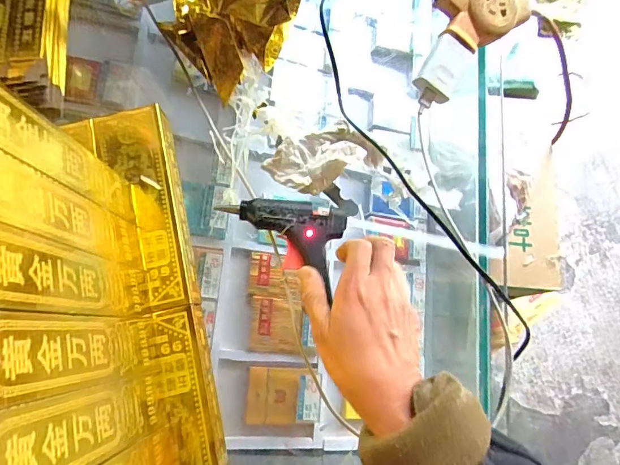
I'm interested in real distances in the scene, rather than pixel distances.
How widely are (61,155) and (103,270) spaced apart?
0.269 feet

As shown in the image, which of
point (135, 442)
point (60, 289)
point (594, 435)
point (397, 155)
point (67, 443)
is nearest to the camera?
point (67, 443)

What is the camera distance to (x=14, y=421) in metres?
0.19

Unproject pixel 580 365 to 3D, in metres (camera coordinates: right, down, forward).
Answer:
(0.746, 0.366, 1.175)

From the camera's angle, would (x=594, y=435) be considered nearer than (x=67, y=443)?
No

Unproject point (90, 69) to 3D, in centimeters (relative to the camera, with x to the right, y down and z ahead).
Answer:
(-26.1, -19.3, 50.7)

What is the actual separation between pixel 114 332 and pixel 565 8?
155.7 cm

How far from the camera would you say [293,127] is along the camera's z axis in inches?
23.19

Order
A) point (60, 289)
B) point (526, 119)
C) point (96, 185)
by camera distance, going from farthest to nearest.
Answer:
point (526, 119) > point (96, 185) > point (60, 289)

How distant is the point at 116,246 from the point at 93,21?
34.7cm

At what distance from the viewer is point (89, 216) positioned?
0.986 ft

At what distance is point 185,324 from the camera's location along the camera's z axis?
366mm

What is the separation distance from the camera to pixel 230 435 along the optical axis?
0.50 meters

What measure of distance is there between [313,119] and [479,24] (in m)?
0.24

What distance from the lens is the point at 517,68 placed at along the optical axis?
734 mm

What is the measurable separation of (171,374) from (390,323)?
188 mm

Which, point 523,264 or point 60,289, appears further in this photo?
point 523,264

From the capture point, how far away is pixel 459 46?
1.394ft

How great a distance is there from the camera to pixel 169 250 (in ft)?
1.24

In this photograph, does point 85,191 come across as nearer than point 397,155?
Yes

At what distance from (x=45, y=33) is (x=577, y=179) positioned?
1.39 meters

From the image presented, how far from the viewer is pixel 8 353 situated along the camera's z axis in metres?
0.19

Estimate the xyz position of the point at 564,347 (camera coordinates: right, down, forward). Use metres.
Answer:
(0.707, 0.318, 1.185)
